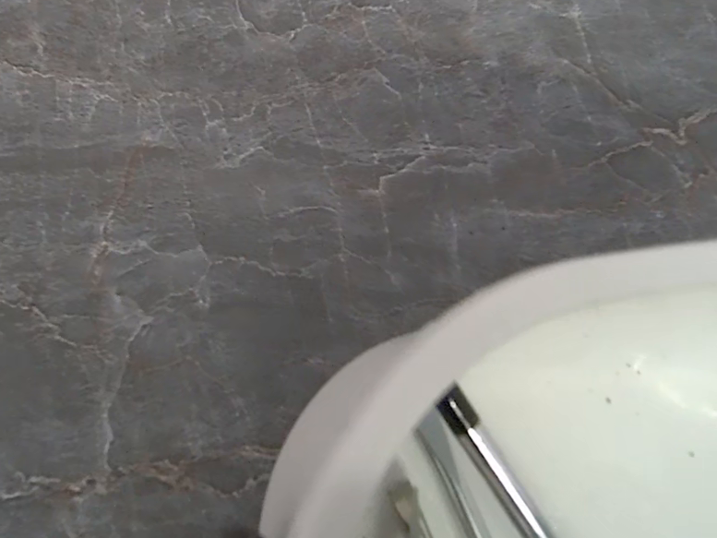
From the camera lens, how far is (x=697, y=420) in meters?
0.147

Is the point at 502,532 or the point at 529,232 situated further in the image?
the point at 529,232

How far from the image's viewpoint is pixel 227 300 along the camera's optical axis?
0.182 metres

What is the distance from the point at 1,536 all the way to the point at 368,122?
0.507ft

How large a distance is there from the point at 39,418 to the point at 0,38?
116mm

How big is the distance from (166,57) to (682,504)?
0.587 ft

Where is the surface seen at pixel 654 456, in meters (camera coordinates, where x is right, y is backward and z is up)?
(0.061, -0.149, -0.036)

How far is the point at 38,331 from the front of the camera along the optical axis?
168 mm

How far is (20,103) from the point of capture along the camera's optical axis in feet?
0.595

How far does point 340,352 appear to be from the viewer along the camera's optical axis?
185 millimetres

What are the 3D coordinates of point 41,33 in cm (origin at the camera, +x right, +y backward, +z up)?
(-10.6, -18.8, 7.4)

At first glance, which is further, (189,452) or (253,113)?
(253,113)

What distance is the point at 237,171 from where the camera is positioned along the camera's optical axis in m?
0.191

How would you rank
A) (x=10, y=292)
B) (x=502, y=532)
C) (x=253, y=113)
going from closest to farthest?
(x=502, y=532) → (x=10, y=292) → (x=253, y=113)

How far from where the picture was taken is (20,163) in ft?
0.581

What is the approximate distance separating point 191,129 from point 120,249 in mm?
43

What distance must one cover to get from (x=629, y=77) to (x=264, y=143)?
0.131 meters

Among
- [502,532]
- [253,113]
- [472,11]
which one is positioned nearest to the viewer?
[502,532]

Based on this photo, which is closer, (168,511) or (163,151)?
(168,511)

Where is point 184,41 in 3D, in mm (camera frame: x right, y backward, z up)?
(-59, -198, 72)

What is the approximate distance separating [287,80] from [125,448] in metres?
0.118

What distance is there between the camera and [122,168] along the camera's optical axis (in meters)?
0.184

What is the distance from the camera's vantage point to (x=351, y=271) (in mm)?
192
